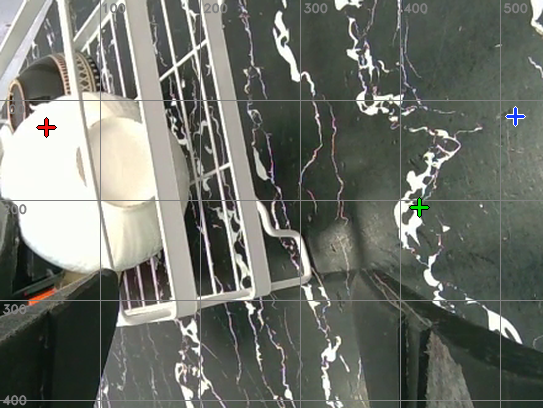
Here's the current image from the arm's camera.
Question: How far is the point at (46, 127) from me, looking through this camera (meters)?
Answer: 0.279

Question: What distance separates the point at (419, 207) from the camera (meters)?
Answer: 0.264

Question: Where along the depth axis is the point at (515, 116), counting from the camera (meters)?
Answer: 0.225

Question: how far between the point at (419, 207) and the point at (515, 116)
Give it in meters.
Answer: 0.065

